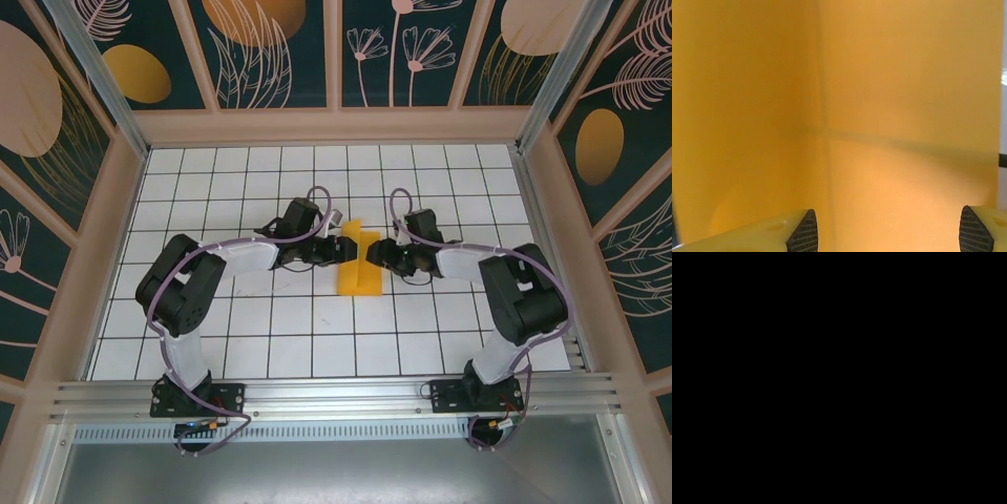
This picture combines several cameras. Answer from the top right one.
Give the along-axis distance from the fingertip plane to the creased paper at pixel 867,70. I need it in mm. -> 46
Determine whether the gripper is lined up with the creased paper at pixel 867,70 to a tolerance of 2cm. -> No
